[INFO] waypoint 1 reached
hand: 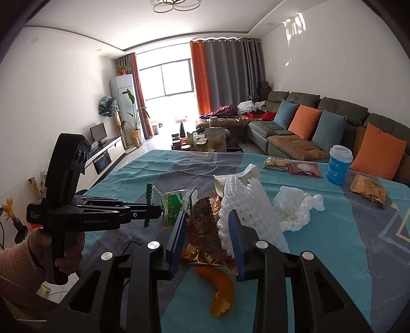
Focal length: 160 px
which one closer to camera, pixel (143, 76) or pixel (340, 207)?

Pixel (340, 207)

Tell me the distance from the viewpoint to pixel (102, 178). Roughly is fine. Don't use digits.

Two hundred three centimetres

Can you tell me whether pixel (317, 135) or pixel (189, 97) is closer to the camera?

Pixel (317, 135)

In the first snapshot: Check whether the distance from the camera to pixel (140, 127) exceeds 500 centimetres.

No

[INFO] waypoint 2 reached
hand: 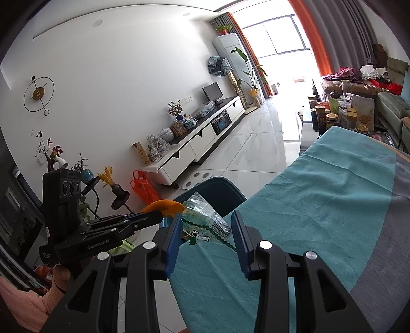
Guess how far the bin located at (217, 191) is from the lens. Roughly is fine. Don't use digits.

Forty-one centimetres

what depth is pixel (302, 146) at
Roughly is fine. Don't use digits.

Eighty centimetres

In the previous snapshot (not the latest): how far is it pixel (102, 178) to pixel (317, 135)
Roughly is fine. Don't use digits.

Two hundred eighty-four centimetres

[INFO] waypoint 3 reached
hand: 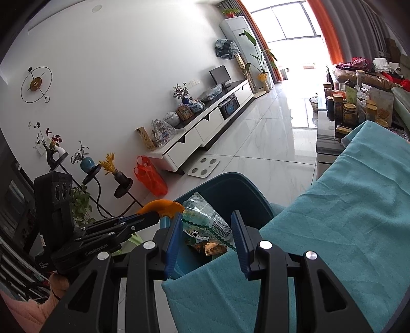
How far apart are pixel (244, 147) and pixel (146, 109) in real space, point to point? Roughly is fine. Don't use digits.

One hundred twenty-three centimetres

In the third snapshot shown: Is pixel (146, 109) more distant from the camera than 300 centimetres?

No

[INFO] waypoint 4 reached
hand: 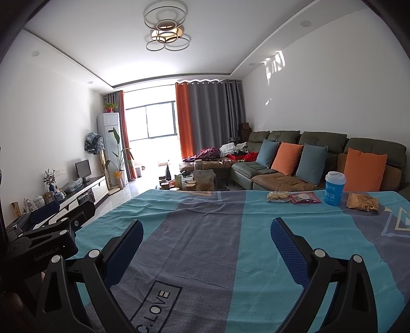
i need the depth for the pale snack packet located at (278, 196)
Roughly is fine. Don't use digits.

Thirty-eight centimetres

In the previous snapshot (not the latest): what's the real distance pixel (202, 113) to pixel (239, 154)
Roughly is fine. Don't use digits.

Seventy centimetres

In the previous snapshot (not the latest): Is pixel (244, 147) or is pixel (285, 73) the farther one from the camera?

Pixel (285, 73)

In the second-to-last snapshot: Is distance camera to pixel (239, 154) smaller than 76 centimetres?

No

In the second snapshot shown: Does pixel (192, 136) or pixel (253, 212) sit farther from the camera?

Pixel (192, 136)

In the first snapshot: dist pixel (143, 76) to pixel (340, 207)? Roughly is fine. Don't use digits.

Four hundred fifty-seven centimetres

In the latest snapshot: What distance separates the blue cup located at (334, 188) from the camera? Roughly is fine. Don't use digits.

Twenty-nine centimetres

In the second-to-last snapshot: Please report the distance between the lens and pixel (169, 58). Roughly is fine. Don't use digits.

One hundred seventy centimetres

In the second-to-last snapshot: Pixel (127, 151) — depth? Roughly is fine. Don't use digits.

One hundred sixty-one centimetres

